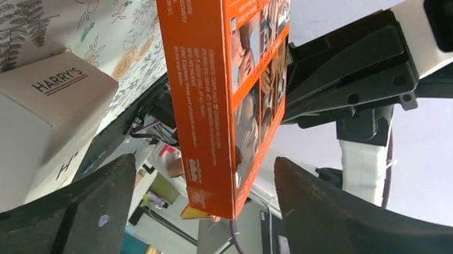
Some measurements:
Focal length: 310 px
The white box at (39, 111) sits 74 mm from the gripper's fingertips.
